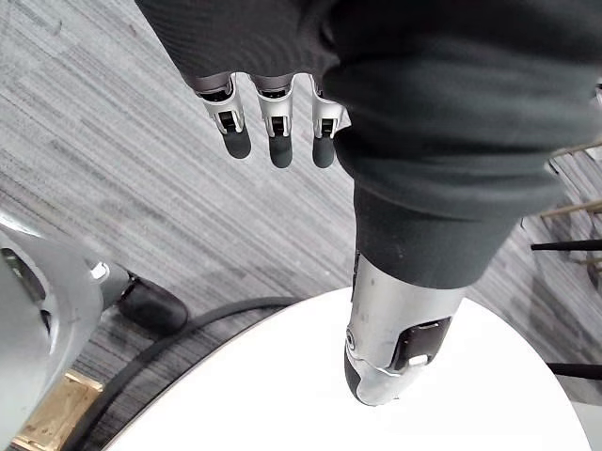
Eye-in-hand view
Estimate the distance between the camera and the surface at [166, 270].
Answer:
57 cm
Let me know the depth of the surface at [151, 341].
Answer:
53 cm
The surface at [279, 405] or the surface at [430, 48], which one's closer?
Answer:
the surface at [430, 48]
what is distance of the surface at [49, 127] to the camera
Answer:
54 cm
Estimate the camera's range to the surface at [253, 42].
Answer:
8 cm
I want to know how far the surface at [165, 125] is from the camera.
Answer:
63 cm
